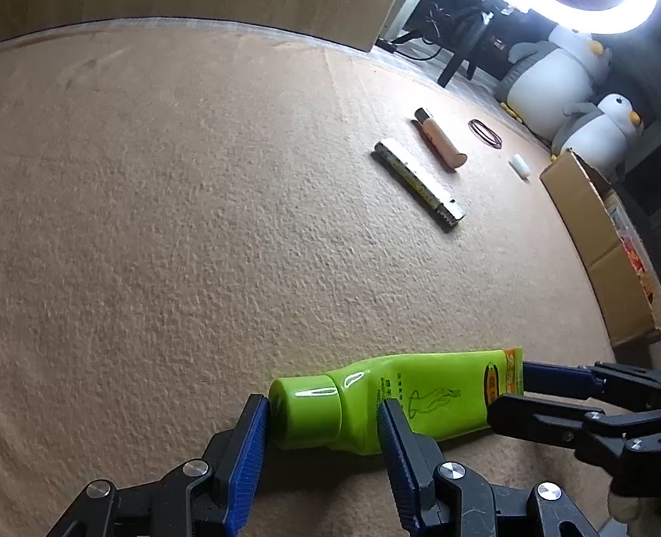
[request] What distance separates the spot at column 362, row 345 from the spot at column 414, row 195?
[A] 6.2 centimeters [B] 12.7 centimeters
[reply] B
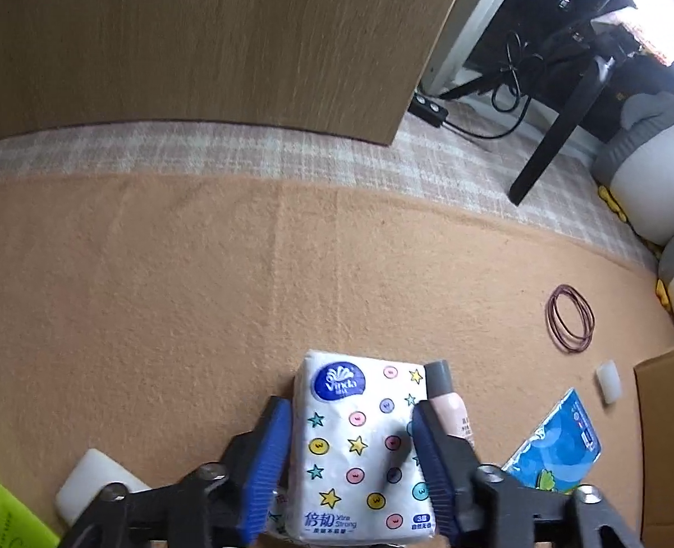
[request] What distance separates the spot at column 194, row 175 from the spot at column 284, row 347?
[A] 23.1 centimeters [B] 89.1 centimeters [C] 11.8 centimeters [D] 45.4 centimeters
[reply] C
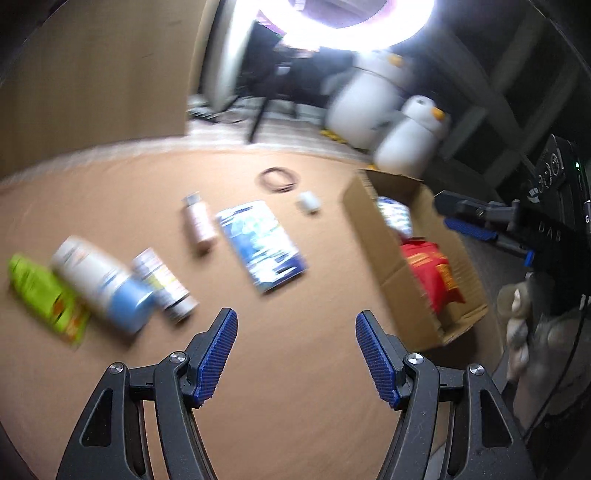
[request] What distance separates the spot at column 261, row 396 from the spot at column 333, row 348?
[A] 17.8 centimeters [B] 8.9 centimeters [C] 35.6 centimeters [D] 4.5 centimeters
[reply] B
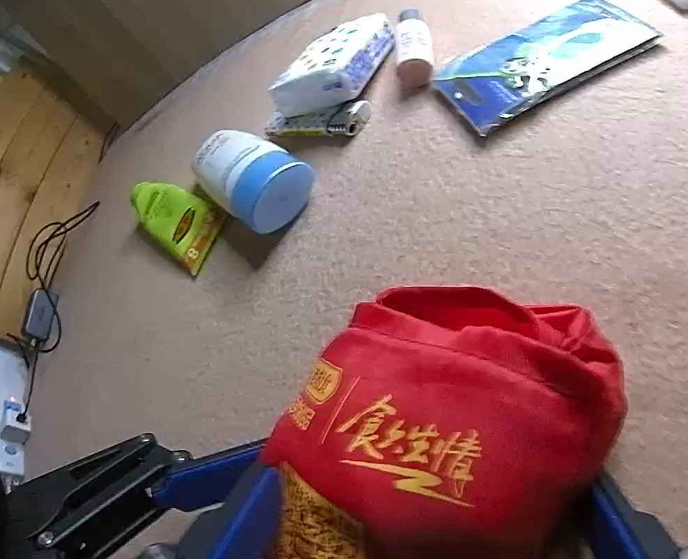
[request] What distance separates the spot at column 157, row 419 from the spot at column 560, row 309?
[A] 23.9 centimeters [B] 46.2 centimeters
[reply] A
